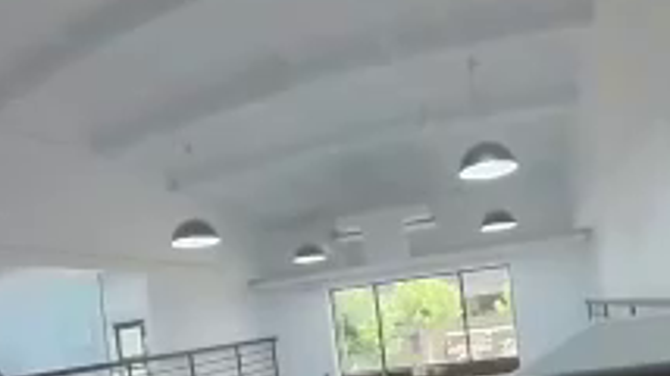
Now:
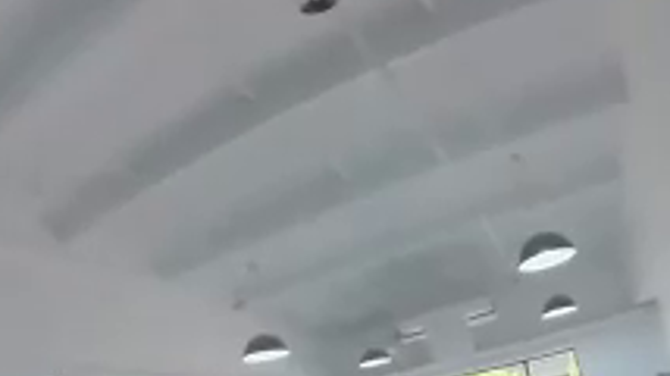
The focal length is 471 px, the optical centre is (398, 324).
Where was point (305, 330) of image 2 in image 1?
[238, 220]
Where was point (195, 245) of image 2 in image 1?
[130, 123]
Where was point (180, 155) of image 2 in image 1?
[118, 24]
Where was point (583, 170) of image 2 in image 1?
[539, 88]
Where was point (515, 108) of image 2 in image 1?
[476, 12]
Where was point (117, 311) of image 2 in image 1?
[45, 189]
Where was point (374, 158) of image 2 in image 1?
[324, 46]
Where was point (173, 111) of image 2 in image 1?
out of view
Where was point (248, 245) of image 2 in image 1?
[186, 127]
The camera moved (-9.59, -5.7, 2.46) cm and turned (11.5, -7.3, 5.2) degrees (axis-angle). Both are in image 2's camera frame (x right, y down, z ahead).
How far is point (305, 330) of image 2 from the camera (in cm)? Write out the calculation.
In image 1: (238, 220)
Lens distortion: small
With the camera's turn undone = (238, 220) rotated by (-11.5, 7.3, -5.2) degrees = (301, 329)
Parallax in x = 301 - 305 = -4 px, too small to triangulate
Depth ~ 668.4 cm
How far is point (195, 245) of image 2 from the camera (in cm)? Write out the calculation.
In image 1: (130, 123)
Lens distortion: too large to triangulate
Depth ~ 509.6 cm
